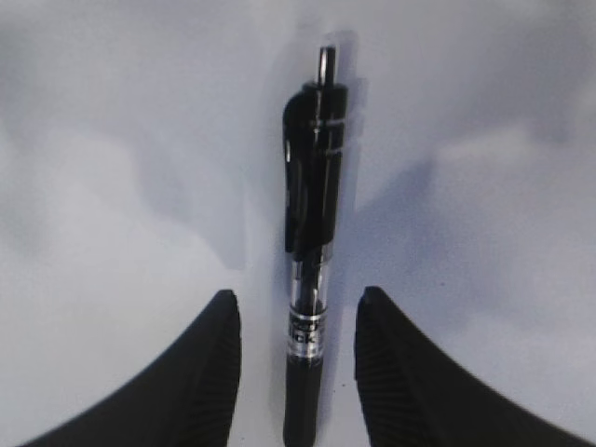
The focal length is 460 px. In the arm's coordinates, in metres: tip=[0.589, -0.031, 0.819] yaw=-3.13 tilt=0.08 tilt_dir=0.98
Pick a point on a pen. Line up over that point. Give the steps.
Pen: at (312, 214)
Spot straight below the gripper: (296, 274)
Offset right in the picture ≈ 0.004 m
Offset up in the picture ≈ 0.019 m
Picture right, in the arm's axes = (cos(yaw), sin(yaw)) = (cos(-3.13), sin(-3.13)) = (-1.000, -0.012)
Picture up, in the arm's axes = (-sin(yaw), cos(yaw)) = (0.012, -1.000)
Move = offset right × picture right + offset up × picture up = 0.004 × (-1.000, -0.012) + 0.019 × (0.012, -1.000) = (-0.004, -0.019) m
Goal = tip + move = (0.589, -0.031) + (-0.004, -0.019) = (0.585, -0.050) m
Distance to move = √((-0.004)² + (-0.019)²) = 0.019 m
Lined up to begin with (within 0.02 m)? 0.019 < 0.02, so yes
